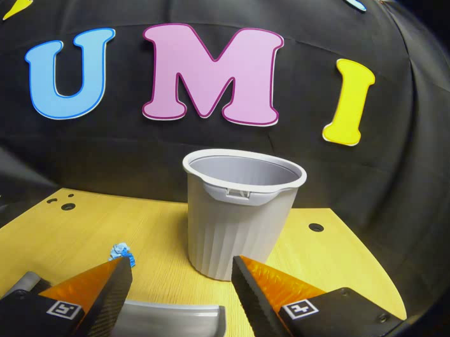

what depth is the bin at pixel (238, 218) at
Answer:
That's 283mm.
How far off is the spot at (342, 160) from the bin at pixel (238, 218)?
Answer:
I'd say 486mm.
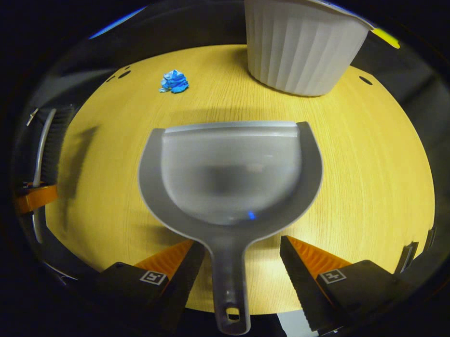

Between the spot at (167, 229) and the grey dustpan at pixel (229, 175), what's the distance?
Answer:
Just about 100mm.
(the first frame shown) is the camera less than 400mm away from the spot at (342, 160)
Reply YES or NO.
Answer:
NO.
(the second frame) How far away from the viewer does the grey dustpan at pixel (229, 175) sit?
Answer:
167mm or so.
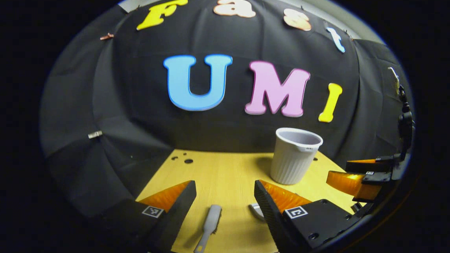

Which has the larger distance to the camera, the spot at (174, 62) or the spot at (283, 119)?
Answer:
That's the spot at (283, 119).
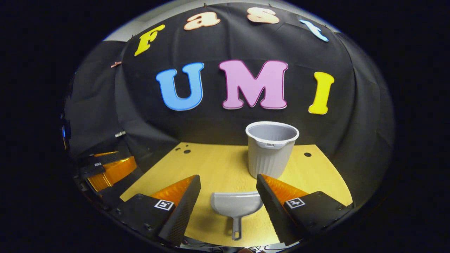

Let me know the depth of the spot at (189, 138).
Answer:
The depth is 808mm.
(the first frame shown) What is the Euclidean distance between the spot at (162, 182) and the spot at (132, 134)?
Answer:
Roughly 185mm in a straight line.
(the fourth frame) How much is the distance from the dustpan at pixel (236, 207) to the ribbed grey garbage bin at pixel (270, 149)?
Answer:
273mm or so.
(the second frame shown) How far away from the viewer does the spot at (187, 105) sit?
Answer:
About 223mm from the camera.
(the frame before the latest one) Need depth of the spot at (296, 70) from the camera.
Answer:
420mm.
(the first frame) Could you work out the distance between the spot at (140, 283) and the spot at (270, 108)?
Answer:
About 539mm apart.
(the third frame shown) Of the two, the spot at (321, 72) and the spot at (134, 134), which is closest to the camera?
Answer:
It looks like the spot at (321, 72) is nearer.
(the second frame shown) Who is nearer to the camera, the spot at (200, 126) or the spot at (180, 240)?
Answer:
Going with the spot at (180, 240).
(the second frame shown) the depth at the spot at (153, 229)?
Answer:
157mm or so.
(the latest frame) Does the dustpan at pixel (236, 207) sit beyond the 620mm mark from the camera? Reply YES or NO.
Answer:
NO.
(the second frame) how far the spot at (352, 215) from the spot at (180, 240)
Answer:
I'd say 209mm.
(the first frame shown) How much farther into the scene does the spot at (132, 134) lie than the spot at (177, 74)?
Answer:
Approximately 67mm.
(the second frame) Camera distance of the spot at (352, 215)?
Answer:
133mm.
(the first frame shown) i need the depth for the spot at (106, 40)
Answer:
Approximately 371mm.
